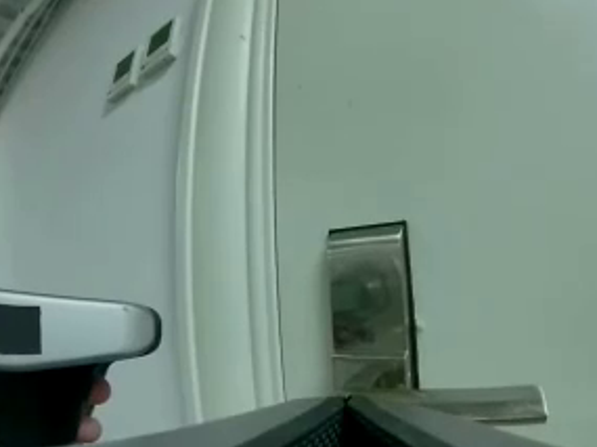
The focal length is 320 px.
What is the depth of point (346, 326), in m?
0.248
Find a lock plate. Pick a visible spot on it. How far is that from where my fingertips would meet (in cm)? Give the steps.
Where the fingertips would meet: pixel (326, 391), depth: about 10.7 cm
Lock plate: pixel (369, 305), depth: about 24.1 cm
Forward = object depth - fingertip depth = 24.1 - 10.7 = 13.4 cm
Right of the fingertips: about 2.5 cm
Down from the fingertips: about -0.5 cm
Straight-line distance = sqrt(forward^2 + right^2 + down^2) = sqrt(13.4^2 + 2.5^2 + (-0.5)^2) = 13.6 cm
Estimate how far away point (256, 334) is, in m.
0.289
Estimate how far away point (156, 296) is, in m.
0.360
